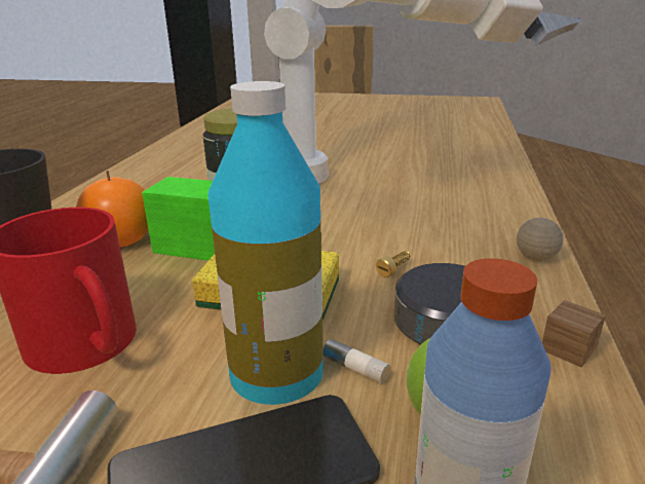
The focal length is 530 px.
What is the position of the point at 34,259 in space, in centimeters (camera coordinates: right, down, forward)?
(-18.7, 1.1, 34.2)

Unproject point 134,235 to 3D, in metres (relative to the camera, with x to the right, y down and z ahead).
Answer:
(-0.195, -0.006, 0.545)

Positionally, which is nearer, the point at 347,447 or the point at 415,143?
the point at 347,447

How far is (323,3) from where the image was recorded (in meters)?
0.440

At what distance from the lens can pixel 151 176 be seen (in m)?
0.773

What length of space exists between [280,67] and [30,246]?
390 mm

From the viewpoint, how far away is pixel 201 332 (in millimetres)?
427

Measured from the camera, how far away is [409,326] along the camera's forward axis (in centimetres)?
40.6

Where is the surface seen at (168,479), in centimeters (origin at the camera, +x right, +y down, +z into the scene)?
(-8.5, 13.1, 29.1)

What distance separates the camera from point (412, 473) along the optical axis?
0.302 metres

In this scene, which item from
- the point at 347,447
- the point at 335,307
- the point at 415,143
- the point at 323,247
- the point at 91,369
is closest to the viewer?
the point at 347,447

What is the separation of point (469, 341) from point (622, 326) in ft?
4.770

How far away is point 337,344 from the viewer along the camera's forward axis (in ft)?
1.269

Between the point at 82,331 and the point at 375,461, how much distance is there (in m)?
0.222

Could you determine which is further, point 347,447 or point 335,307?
point 335,307

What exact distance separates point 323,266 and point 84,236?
0.197 m

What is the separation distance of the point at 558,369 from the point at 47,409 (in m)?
0.354

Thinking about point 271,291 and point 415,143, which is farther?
point 415,143

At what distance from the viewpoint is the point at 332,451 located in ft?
1.006

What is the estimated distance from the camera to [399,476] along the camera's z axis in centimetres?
30.1

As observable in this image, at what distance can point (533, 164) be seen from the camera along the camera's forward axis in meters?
2.702

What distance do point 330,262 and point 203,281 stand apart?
0.110 metres

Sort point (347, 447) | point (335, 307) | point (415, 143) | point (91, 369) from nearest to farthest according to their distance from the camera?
point (347, 447) < point (91, 369) < point (335, 307) < point (415, 143)
